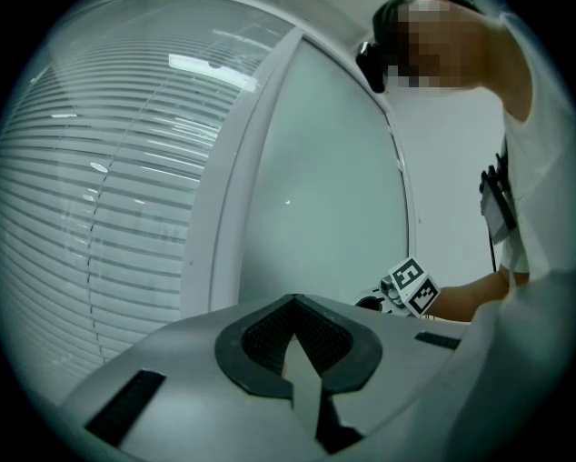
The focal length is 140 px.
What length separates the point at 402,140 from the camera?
832 millimetres

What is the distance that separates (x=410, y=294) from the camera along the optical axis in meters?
0.178

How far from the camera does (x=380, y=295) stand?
0.800ft

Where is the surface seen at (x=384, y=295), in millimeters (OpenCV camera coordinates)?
(201, 134, 237)

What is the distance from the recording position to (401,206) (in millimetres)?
698

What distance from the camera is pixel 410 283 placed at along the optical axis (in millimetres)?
193

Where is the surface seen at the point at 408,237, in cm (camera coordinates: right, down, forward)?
(79.2, 4.7, 73.4)

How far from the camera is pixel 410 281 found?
0.639 feet

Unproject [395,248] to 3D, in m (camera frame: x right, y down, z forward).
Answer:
(0.570, 0.095, 0.616)

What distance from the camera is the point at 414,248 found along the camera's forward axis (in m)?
0.688

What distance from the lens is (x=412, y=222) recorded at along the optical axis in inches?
27.87

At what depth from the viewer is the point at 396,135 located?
2.642ft
